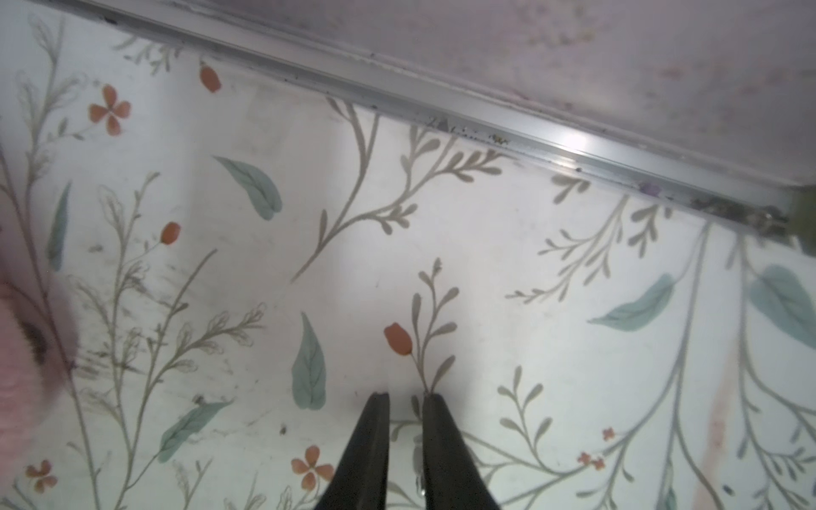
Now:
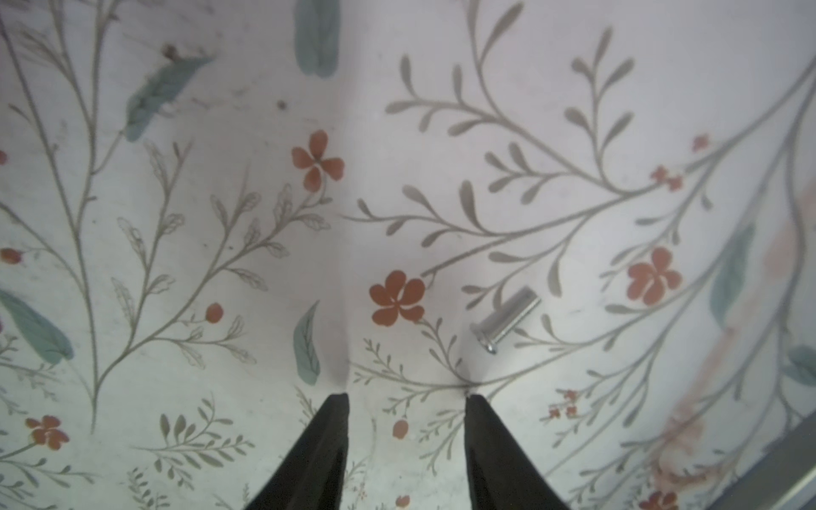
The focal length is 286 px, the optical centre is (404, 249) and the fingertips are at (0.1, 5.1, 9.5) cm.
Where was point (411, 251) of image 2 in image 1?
out of view
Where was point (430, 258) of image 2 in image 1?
out of view
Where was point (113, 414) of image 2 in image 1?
out of view
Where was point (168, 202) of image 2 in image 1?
[187, 506]
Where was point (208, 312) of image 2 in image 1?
out of view
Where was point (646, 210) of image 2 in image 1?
[582, 485]
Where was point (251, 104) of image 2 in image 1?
[259, 431]
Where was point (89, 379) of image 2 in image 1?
out of view
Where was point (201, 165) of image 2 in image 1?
[218, 477]
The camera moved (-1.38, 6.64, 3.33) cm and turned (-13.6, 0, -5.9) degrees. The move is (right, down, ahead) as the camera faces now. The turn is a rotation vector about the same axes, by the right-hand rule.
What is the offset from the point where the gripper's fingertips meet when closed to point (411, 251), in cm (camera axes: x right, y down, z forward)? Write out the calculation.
Match in image 1: out of view, so can't triangulate
Depth ≈ 8.8 cm
Right of the camera = (x - centre x) · depth / focal length = (411 - 404) · 8.8 / 286 = 0.2 cm
Down from the camera = (y - centre y) · depth / focal length = (251 - 249) · 8.8 / 286 = 0.1 cm
Offset = (right, down, depth) - fingertips = (0.2, 0.1, 8.8) - (0.1, 5.1, 9.5) = (0.1, -5.0, -0.7) cm
If I closed now, would that point be between the fingertips? no
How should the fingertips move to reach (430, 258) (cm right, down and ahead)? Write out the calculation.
Match in image 1: out of view, so can't triangulate
Depth ≈ 8.8 cm
Right of the camera = (x - centre x) · depth / focal length = (430 - 404) · 8.8 / 286 = 0.8 cm
Down from the camera = (y - centre y) · depth / focal length = (258 - 249) · 8.8 / 286 = 0.3 cm
Offset = (right, down, depth) - fingertips = (0.8, 0.3, 8.8) - (0.1, 5.1, 9.5) = (0.7, -4.8, -0.7) cm
If I closed now, would that point be between the fingertips? no
